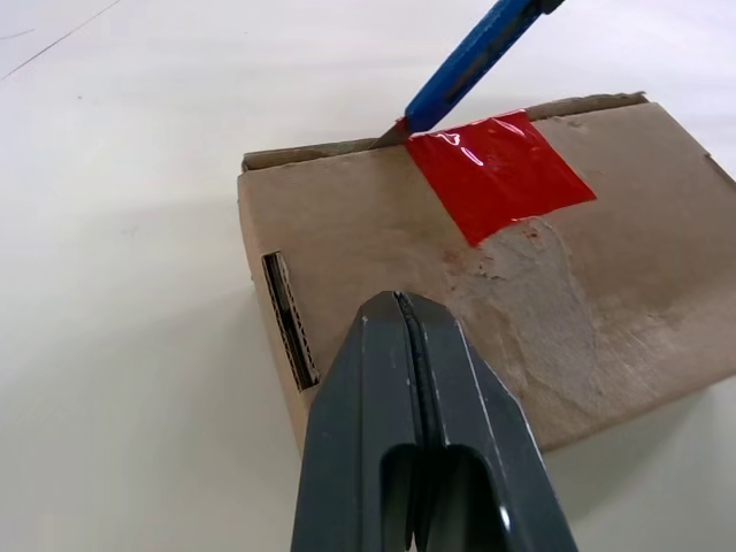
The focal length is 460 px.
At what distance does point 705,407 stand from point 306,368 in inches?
5.68

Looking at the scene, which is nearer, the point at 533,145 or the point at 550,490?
the point at 550,490

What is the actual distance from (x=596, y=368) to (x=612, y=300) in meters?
0.020

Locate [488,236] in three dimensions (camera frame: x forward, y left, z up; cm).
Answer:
(11.9, -3.1, 1.1)

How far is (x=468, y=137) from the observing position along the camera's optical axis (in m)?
0.136

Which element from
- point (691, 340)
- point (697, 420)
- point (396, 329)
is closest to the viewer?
point (396, 329)

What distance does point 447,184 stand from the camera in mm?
125

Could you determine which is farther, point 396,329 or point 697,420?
point 697,420

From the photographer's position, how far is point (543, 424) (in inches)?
3.77

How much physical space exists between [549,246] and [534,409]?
1.74 inches

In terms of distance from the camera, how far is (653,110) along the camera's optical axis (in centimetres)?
14.8

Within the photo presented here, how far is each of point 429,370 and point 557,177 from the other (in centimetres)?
9.0

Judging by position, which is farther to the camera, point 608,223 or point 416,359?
point 608,223

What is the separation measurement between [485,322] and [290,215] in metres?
0.055

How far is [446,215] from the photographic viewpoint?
0.394ft

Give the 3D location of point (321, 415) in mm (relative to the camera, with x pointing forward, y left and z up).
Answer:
(62, 6, -19)

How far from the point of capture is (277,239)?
0.112 meters

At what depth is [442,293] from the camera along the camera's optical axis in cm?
10.8

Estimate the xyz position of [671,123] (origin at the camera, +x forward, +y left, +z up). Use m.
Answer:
(0.146, -0.099, 0.050)

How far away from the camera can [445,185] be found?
125 mm

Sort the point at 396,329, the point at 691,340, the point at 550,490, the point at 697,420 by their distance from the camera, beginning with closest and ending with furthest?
the point at 550,490 → the point at 396,329 → the point at 691,340 → the point at 697,420

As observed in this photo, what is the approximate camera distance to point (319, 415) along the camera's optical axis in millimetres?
62

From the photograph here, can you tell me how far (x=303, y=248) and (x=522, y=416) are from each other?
0.219 feet
